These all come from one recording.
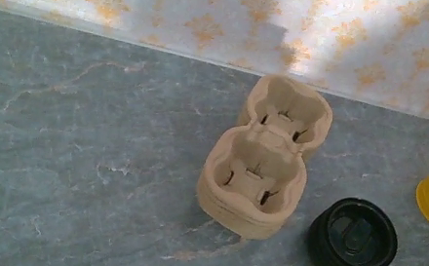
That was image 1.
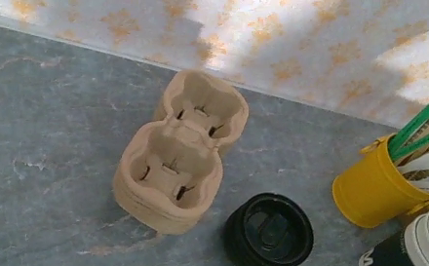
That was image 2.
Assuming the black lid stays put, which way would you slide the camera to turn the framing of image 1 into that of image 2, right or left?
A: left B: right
B
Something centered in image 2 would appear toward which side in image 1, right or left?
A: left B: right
B
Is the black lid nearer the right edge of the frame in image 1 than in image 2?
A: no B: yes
B
